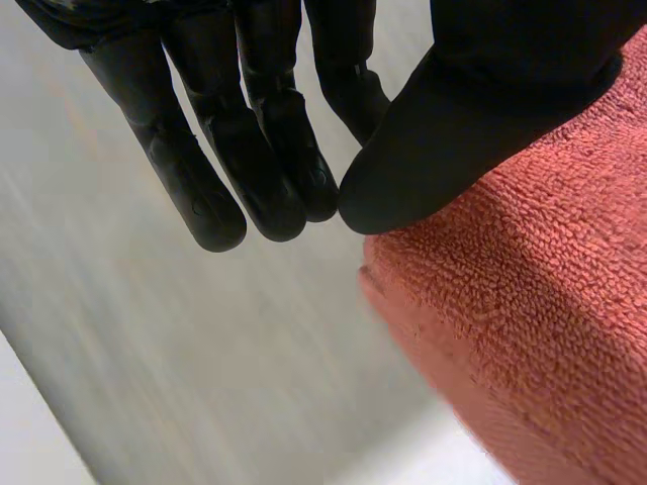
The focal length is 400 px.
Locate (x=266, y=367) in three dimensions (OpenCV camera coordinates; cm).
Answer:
(-8.0, 16.8, 54.9)

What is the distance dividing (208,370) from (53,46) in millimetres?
509

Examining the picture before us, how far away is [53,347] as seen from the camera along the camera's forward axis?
52.4cm

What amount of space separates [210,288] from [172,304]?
0.06 meters

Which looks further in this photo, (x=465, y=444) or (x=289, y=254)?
(x=289, y=254)

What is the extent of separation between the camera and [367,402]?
558 millimetres

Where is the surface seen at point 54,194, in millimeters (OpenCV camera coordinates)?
(-373, -71, 543)

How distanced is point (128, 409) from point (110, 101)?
43.0 cm

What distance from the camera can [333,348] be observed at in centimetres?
56.1

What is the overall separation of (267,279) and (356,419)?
233 millimetres

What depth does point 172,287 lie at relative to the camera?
1.795 feet

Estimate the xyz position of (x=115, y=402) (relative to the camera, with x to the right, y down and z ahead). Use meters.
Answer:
(-0.278, 0.209, 0.525)

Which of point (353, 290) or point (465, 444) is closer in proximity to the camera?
point (465, 444)

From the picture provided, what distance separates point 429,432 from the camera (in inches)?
21.83

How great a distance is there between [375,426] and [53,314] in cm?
46.6

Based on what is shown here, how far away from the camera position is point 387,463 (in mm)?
549

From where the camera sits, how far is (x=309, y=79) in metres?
0.60

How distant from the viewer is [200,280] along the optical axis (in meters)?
0.55

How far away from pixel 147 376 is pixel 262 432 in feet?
0.57

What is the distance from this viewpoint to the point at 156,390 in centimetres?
53.2
